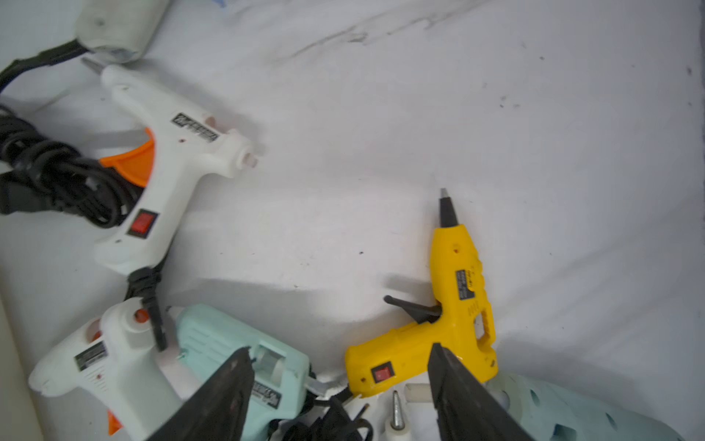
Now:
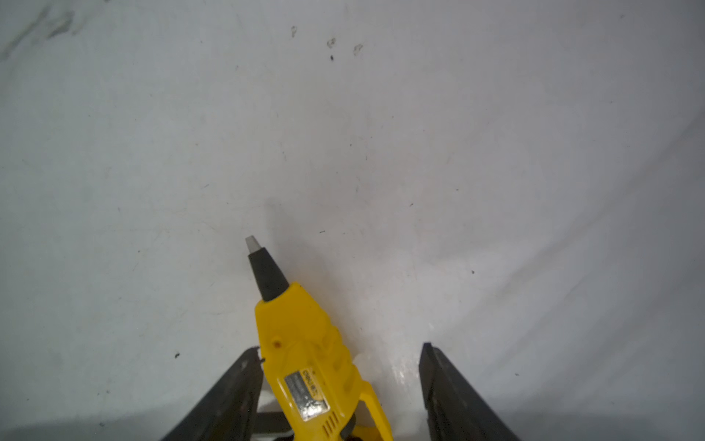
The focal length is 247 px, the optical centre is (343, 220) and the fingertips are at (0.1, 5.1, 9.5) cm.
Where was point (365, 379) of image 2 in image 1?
[487, 298]
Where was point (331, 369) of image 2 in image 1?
[480, 277]
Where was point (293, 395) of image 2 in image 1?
[458, 283]
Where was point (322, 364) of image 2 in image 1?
[476, 271]
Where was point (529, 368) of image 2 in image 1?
[571, 325]
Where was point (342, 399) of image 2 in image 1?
[481, 298]
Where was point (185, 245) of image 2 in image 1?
[390, 185]
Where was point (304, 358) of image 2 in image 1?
[469, 263]
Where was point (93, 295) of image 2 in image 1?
[323, 198]
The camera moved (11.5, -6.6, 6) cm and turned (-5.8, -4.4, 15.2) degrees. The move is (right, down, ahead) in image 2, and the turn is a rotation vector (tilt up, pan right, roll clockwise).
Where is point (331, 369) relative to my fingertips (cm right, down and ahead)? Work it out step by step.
In image 1: (480, 277)
Lens distortion: small
With the camera's turn undone = (480, 277) rotated by (5.8, 4.4, -15.2) degrees = (512, 212)
Parallax in x = 512 - 331 = 181 px
Pixels from centre = 512 - 343 = 169 px
Depth = (focal length · move right - pixels from centre · move ahead) / parallax = (247 · 11.5 - 169 · 6) / 181 = (2840.5 - 1014) / 181 = 1826.5 / 181 = 10.1 cm
Right of the camera ≈ -0.5 cm
Down from the camera ≈ 5.7 cm
From the fingertips = (right, down, depth) - fingertips = (-0.5, 5.7, 10.1) - (0.1, 5.1, 9.5) = (-0.6, 0.6, 0.6) cm
Between the fingers? yes
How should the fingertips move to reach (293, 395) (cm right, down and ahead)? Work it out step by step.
In image 1: (458, 283)
Lens distortion: small
With the camera's turn undone = (458, 283) rotated by (5.8, 4.4, -15.2) degrees = (490, 224)
Parallax in x = 490 - 293 = 197 px
Pixels from centre = 490 - 343 = 147 px
Depth = (focal length · move right - pixels from centre · move ahead) / parallax = (247 · 11.5 - 147 · 6) / 197 = (2840.5 - 882) / 197 = 1958.5 / 197 = 9.9 cm
Right of the camera ≈ -2.0 cm
Down from the camera ≈ 6.6 cm
From the fingertips = (right, down, depth) - fingertips = (-2.0, 6.6, 9.9) - (0.1, 5.1, 9.5) = (-2.1, 1.5, 0.4) cm
Between the fingers? maybe
